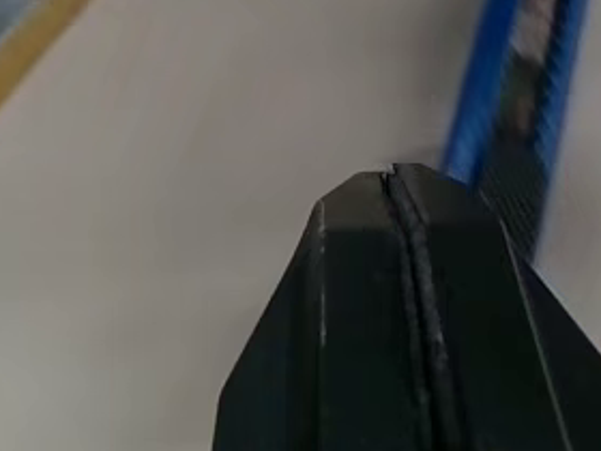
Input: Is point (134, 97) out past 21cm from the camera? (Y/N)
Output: N.
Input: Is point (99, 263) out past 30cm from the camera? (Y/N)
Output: N.
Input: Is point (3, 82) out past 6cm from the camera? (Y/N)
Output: Y.
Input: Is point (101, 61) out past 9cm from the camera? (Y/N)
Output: Y.
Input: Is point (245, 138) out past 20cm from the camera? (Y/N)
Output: N.
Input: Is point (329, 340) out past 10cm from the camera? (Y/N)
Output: N.
